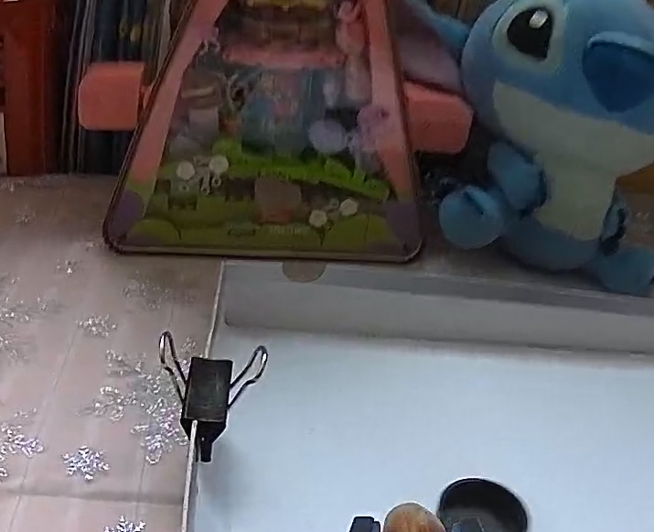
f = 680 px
Measured from the camera, the spot at pixel column 550, row 312 is 32.9 cm away.
From where the picture was taken, the blue plush at column 573, row 113 is about 35.9 cm away.
Along the camera's viewing axis, the white shallow box at column 490, row 319 is 32.7 cm out.
The camera sees the black binder clip at column 207, row 387 at a depth of 22.9 cm.
Along the camera's viewing axis, the pink triangular toy house at column 271, row 94 is 36.1 cm out.
